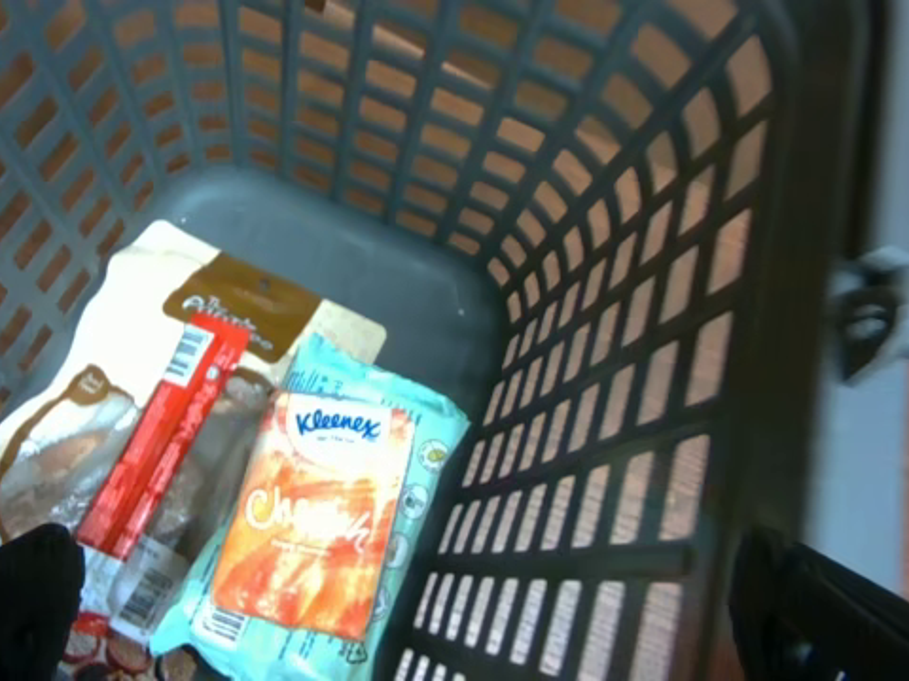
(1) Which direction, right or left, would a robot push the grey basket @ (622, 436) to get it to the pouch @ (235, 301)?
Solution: Left
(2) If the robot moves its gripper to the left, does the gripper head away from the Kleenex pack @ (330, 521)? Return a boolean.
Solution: False
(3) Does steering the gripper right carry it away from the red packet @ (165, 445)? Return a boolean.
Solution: True
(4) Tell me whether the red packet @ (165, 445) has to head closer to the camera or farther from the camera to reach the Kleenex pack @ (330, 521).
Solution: Closer
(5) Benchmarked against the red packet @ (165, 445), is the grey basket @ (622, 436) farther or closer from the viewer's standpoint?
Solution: Closer
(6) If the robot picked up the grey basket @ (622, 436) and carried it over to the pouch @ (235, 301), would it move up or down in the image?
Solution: Up
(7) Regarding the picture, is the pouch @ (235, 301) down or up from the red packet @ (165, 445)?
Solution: Up
